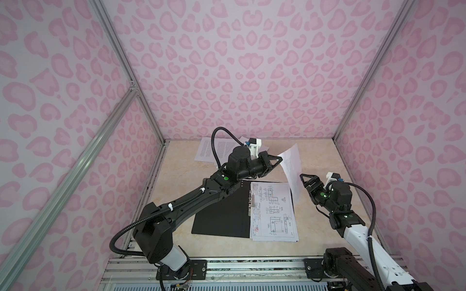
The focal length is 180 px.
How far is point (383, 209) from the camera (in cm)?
87.4
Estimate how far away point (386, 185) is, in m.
0.857
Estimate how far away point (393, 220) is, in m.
0.818
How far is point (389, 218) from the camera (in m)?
0.838
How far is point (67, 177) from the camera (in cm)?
58.3
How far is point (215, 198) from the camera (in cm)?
54.9
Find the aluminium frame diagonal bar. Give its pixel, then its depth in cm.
(132, 92), 90.6 cm
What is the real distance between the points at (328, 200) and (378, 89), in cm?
64.4
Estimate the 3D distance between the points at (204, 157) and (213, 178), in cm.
58.5
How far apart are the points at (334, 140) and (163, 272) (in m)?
1.231
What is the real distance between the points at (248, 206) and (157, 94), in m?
0.791
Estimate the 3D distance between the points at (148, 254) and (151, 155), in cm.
83.9
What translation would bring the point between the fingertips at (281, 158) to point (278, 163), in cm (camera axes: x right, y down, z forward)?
-2.0, 1.7, -2.3
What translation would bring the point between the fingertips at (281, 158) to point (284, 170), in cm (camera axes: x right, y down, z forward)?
0.9, 4.5, -0.6
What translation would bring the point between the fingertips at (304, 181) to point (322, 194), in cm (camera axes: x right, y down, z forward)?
2.9, 3.5, -11.9
